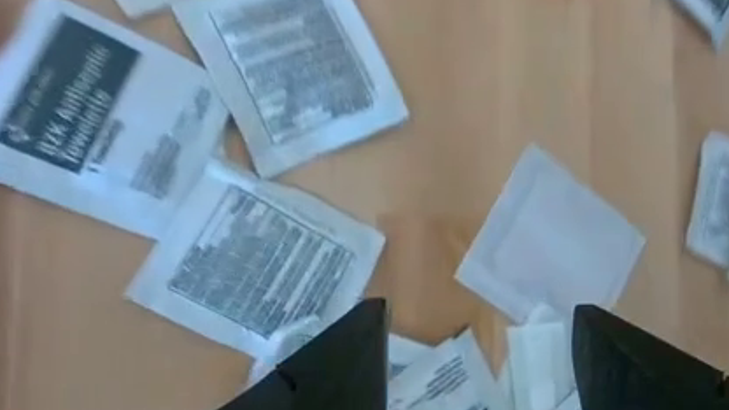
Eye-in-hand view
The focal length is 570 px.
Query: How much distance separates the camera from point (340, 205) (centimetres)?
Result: 18.1cm
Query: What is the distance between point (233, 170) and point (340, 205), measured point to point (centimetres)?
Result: 3.3cm
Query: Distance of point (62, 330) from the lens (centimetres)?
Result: 15.5cm
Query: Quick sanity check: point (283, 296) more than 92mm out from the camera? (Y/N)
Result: Y
